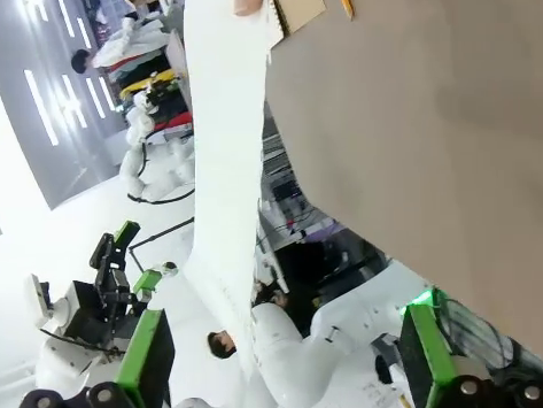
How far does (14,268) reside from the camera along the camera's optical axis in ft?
11.61

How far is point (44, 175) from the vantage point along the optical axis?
381.4 cm

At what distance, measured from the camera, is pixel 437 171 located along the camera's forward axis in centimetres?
38.0

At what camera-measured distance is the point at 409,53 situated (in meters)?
0.34

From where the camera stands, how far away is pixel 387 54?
1.217 ft

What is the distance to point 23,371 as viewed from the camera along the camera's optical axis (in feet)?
12.01

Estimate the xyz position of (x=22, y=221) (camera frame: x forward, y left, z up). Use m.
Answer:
(3.542, 2.411, -0.172)

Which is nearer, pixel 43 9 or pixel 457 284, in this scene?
pixel 457 284

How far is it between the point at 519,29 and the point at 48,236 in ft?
13.64

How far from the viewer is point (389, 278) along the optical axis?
0.83 meters

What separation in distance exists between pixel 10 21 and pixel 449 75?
492.3 centimetres

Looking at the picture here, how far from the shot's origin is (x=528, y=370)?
55.5 cm

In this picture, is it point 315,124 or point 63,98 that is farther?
point 63,98

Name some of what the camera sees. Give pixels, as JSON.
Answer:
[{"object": "paper", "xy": [226, 155]}]

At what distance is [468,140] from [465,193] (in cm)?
5.8

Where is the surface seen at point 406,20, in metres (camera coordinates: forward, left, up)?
(0.317, -0.113, 0.156)

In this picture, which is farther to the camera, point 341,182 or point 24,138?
point 24,138

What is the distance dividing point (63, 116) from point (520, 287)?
5053mm
